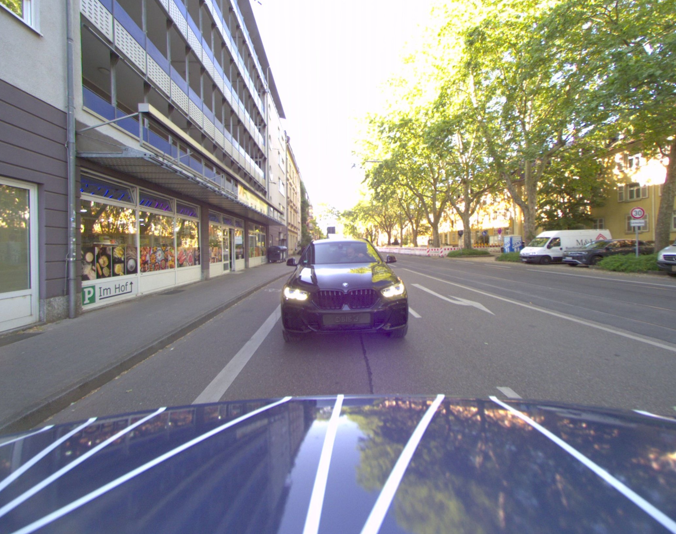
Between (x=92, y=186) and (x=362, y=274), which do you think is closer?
(x=362, y=274)

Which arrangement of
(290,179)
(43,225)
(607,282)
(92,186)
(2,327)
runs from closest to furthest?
(2,327)
(43,225)
(92,186)
(607,282)
(290,179)

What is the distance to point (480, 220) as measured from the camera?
52.8 m

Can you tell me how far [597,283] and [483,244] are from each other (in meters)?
31.2

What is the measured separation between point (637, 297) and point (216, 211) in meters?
15.0

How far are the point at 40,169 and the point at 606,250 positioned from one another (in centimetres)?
2390

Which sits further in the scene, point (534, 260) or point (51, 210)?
point (534, 260)

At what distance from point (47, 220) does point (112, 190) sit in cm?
214

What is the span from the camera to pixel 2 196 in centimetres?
469

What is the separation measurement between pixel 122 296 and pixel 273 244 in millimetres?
19995

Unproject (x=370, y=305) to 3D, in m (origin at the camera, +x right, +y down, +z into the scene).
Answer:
(0.46, 0.52, 4.18)

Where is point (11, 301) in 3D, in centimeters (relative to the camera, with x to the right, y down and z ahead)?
(-527, 54, 491)

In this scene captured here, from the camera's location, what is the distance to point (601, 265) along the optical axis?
15888mm

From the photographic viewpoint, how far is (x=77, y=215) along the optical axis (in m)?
5.96

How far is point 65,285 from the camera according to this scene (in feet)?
18.4

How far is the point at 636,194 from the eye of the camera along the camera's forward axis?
2635 centimetres

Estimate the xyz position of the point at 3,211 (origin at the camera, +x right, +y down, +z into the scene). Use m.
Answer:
(-5.33, -0.89, 4.75)

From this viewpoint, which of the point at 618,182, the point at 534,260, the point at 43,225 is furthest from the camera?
the point at 618,182

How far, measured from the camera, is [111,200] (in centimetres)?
816

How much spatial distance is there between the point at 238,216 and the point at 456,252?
86.4 ft

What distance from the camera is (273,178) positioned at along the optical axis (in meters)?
26.6

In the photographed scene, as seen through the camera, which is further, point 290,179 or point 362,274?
point 290,179

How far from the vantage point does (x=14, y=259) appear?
4924 mm
